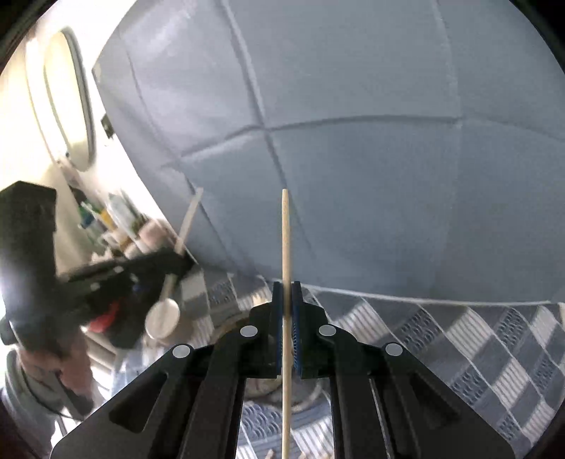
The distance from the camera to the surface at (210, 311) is 456 millimeters.
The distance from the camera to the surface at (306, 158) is 232 millimeters.
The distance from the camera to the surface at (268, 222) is 339 millimeters.
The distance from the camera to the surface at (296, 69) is 164 millimeters.
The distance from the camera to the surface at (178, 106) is 244 millimeters.
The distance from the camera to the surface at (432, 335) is 271 millimeters.
